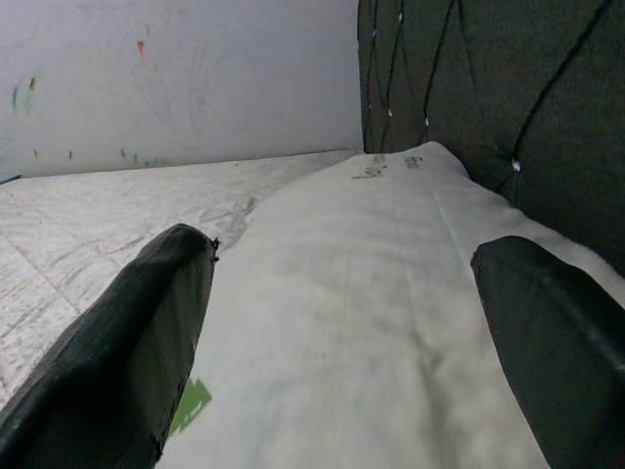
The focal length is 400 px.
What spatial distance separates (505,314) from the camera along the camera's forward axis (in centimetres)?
9.0

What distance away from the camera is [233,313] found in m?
0.258

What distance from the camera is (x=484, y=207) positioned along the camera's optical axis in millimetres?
295

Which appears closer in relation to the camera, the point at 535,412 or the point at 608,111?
the point at 535,412

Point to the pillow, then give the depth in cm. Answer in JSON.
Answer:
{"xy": [370, 293], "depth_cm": 21.6}

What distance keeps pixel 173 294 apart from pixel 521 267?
0.229 ft

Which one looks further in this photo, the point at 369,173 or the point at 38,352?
the point at 38,352

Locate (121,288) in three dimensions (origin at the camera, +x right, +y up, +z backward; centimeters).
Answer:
(-3.2, -1.0, -6.8)

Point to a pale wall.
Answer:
[177, 78]

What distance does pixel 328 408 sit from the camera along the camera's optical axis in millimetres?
170

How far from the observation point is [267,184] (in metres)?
1.076

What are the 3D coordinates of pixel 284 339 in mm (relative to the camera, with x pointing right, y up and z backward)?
(-14, -57, -212)

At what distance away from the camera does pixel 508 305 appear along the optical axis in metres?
0.088

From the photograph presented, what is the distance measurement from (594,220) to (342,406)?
238 mm

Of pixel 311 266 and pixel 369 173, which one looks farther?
pixel 369 173

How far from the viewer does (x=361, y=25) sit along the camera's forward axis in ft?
3.829

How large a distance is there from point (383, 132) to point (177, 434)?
0.892 meters

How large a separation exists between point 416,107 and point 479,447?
2.104ft

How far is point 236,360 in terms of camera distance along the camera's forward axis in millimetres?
219
